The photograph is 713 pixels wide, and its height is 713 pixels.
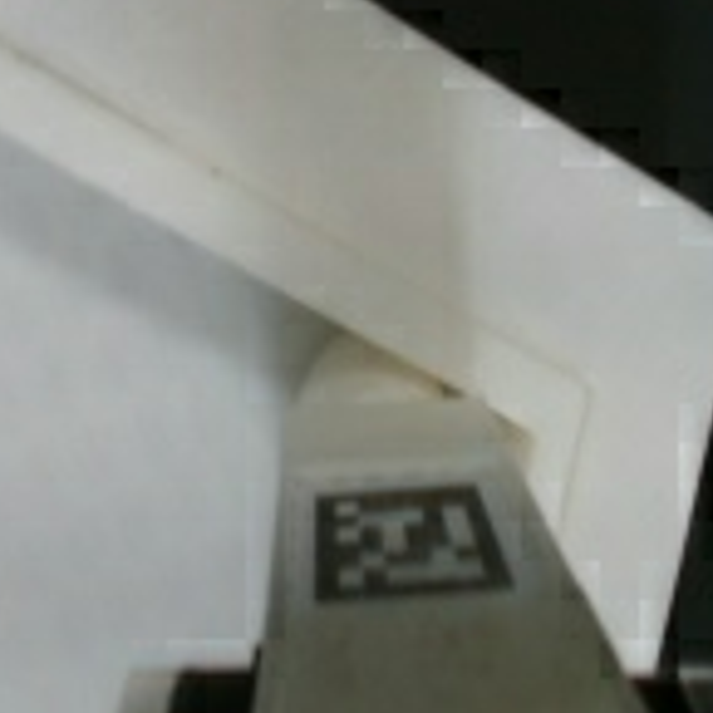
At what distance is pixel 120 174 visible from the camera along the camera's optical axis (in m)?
0.112

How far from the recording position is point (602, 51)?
0.144 meters

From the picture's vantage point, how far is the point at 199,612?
0.151 metres

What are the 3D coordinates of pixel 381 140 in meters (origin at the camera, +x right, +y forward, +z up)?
(0.004, 0.115, 0.018)

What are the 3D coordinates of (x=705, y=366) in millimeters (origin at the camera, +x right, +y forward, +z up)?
(57, 125, -1)

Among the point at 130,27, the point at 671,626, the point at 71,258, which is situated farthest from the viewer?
the point at 671,626

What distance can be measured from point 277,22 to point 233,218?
0.057 feet

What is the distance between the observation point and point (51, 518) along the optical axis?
5.74 inches

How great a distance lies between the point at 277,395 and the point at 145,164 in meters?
0.042

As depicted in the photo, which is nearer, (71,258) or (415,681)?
(415,681)

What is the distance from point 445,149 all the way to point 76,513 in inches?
3.13

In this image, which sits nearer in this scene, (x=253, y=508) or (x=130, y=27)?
(x=130, y=27)

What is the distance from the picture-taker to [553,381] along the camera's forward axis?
123mm

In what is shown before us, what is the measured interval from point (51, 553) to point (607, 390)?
0.101 metres

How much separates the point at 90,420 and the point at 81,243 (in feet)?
0.061

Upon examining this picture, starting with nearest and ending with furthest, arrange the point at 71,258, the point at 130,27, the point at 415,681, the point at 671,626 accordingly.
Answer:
1. the point at 415,681
2. the point at 130,27
3. the point at 71,258
4. the point at 671,626

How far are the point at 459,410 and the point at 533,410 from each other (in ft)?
0.040

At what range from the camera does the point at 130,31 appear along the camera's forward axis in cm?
11.0

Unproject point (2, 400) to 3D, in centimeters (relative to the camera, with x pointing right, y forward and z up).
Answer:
(-6.4, 14.2, -0.4)

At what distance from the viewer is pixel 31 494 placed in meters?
0.145

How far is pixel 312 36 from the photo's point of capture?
0.366 feet

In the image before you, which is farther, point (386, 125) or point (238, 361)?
point (238, 361)

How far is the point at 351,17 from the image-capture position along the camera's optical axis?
0.366 feet
